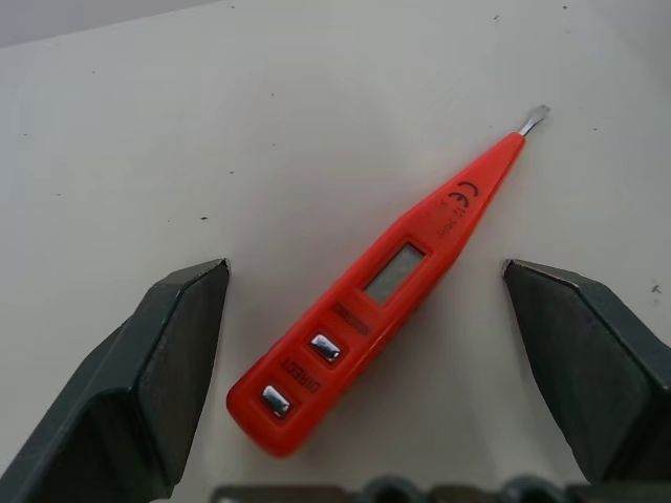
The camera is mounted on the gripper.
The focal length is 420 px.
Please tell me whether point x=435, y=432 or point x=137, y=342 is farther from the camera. Point x=435, y=432
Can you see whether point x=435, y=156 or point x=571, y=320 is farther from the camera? Point x=435, y=156
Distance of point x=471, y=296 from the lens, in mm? Roughly 100 mm
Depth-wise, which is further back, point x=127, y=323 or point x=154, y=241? Point x=154, y=241
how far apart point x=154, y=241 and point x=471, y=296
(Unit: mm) Roughly 80 mm
